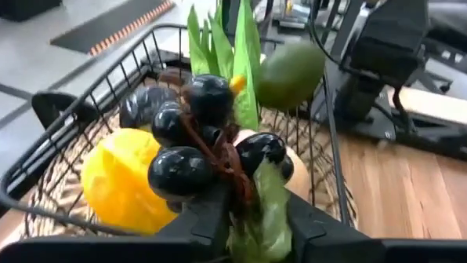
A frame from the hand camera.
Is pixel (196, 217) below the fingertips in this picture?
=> Yes.
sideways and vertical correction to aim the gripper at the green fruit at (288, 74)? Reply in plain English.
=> Aiming the tool tip at the green fruit at (288, 74) without moving forward requires 5.5 cm to the right and 3.3 cm up.
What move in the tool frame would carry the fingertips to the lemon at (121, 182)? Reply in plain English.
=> In the end effector's frame, the offset from the fingertips to the lemon at (121, 182) is 7.9 cm to the left, 2.7 cm down and 5.3 cm forward.
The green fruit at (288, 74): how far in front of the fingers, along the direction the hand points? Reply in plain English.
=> Along where the gripper points, the separation between its tips and the green fruit at (288, 74) is 16.7 cm.
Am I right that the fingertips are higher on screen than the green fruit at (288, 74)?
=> No.
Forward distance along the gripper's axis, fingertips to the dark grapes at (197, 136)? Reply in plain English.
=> The dark grapes at (197, 136) lie ahead of the gripper tips, along the gripper axis, by 1.1 cm.
